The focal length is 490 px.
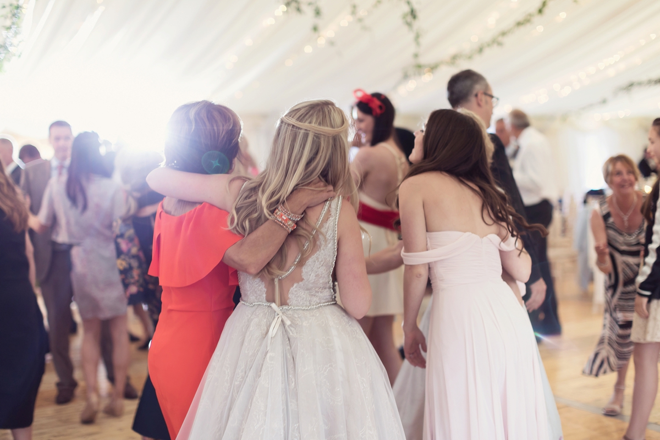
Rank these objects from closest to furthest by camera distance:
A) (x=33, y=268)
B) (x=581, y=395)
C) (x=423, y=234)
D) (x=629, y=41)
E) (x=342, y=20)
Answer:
1. (x=423, y=234)
2. (x=33, y=268)
3. (x=581, y=395)
4. (x=342, y=20)
5. (x=629, y=41)

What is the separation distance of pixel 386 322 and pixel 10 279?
1.84m

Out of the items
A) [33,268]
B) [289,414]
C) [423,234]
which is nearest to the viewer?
[289,414]

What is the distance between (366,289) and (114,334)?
7.21ft

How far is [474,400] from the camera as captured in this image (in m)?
1.57

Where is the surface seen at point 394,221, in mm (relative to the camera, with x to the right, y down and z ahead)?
(303, 6, 2334)

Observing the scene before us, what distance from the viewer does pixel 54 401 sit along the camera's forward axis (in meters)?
3.29

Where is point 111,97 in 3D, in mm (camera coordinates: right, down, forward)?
(-3217, -1809, 7273)

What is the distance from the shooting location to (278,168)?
4.71ft

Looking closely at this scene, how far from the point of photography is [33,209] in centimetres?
362

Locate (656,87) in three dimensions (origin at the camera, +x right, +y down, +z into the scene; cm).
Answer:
(612, -248, 927)

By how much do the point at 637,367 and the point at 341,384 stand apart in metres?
1.75

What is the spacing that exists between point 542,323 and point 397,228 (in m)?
2.89

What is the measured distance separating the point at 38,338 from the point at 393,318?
1771mm

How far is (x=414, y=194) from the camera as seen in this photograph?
1688 mm

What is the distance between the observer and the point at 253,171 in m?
4.77

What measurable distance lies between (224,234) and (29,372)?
4.97ft

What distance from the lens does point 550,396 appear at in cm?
184

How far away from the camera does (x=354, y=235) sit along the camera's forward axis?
4.78ft

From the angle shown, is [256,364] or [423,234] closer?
[256,364]

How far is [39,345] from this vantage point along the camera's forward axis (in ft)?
7.73

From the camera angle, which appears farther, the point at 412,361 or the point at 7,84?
the point at 7,84

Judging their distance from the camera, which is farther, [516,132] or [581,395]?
[516,132]
